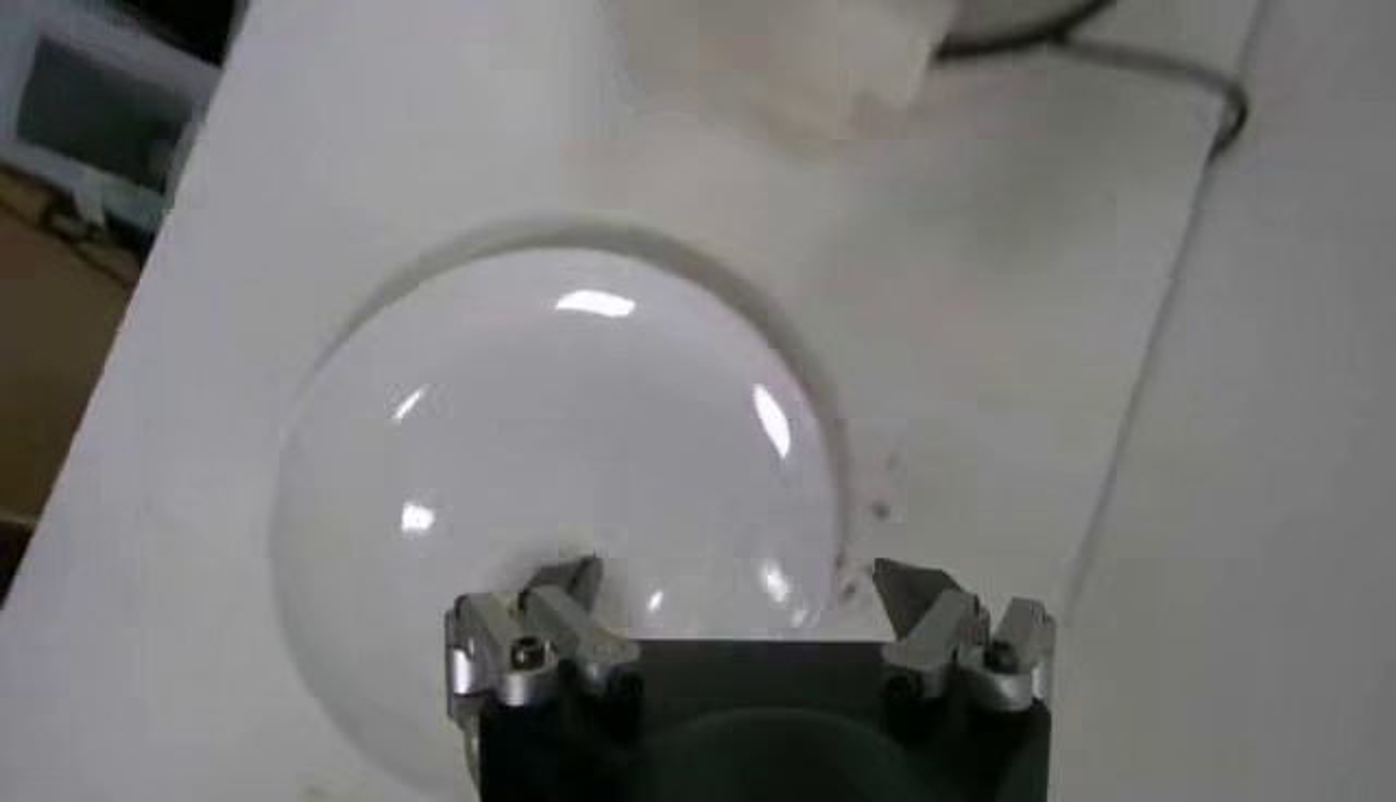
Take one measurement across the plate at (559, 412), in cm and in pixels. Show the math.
Actual size ≈ 31.0 cm
Edge pixels: (280, 614), (792, 370)
Size in pixels = sqrt((792 - 280)^2 + (614 - 370)^2) = 567 px
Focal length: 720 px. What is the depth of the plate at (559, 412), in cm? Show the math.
Depth = focal length * actual size / size in pixels = 720 * 31.0 / 567 = 39.4 cm
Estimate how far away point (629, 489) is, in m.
0.425
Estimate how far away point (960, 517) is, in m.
0.467
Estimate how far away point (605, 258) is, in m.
0.398
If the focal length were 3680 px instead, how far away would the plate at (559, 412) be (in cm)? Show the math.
Depth = focal length * actual size / size in pixels = 3680 * 31.0 / 567 = 201.2 cm
